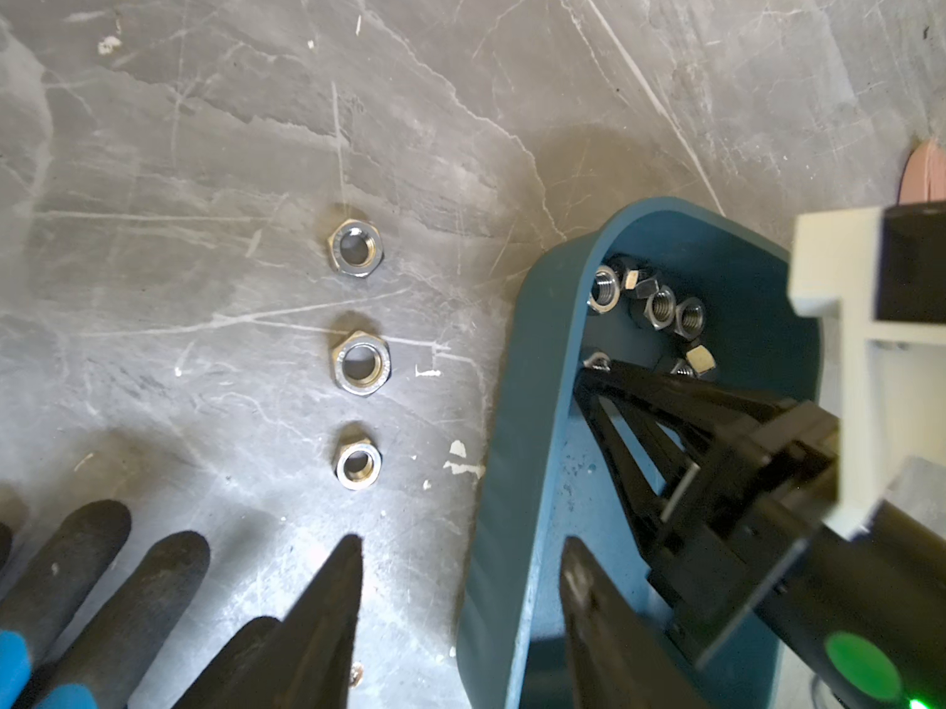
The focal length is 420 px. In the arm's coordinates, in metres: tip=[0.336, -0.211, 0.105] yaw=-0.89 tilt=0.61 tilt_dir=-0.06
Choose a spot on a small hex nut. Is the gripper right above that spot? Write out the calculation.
Small hex nut: pixel (353, 230)
Where the gripper would land: (363, 443)
Gap right in the image ≈ -0.003 m
Gap up in the image ≈ 0.084 m
Image right, in the arm's axes = (cos(yaw), sin(yaw)) = (cos(-0.89), sin(-0.89)) = (0.629, -0.777)
Image up, in the arm's axes = (-sin(yaw), cos(yaw)) = (0.777, 0.629)
Move = gap right * image right + gap up * image up = -0.003 * (0.629, -0.777) + 0.084 * (0.777, 0.629) = (0.063, 0.055) m
Target = tip + move = (0.336, -0.211) + (0.063, 0.055) = (0.399, -0.156) m
Length of the move = sqrt(0.063^2 + 0.055^2) = 0.084 m
Lined up (within 0.02 m)? 0.084 >= 0.02, so no
